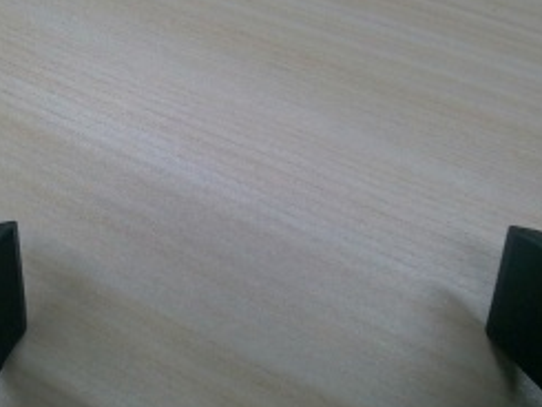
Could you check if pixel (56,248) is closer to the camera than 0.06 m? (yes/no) no
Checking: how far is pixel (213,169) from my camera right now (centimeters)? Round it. Roughly 11 cm from the viewpoint.
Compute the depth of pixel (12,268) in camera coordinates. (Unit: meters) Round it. Close to 0.07 m.
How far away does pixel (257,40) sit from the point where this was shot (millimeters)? I'd say 132 mm.
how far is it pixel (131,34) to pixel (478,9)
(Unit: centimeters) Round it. Approximately 10 cm.
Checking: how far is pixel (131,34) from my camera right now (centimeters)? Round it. It's roughly 13 cm from the lens.
